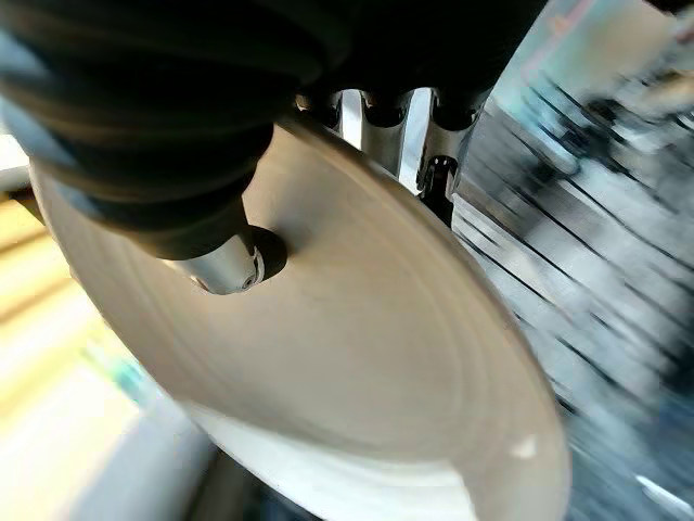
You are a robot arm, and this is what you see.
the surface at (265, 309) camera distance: 16.1 centimeters
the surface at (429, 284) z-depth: 9.7 centimeters
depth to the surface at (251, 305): 16.3 centimeters
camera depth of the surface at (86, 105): 4.3 centimeters
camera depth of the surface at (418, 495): 17.2 centimeters
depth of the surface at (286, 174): 10.3 centimeters
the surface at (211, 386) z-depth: 20.4 centimeters
